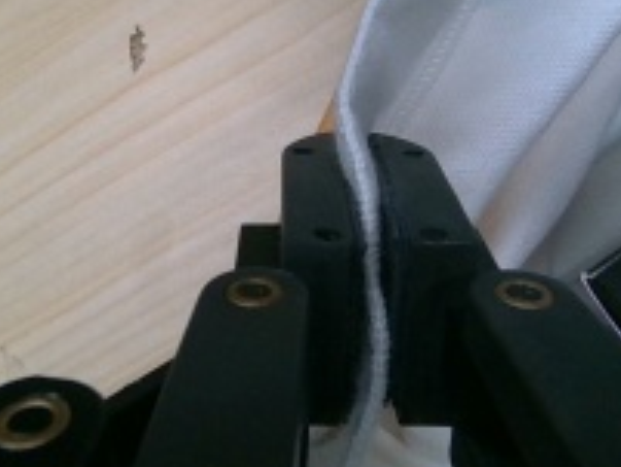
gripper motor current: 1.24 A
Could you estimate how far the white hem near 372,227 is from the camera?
93 millimetres.
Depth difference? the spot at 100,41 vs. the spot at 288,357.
Depth difference is 153 millimetres.
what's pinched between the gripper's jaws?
the edge of some whitish fabric
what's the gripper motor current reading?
1.24 A
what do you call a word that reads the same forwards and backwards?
a palindrome
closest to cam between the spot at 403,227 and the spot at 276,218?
The spot at 403,227, it seems.
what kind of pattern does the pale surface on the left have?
wood grain lines
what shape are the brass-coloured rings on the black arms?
round
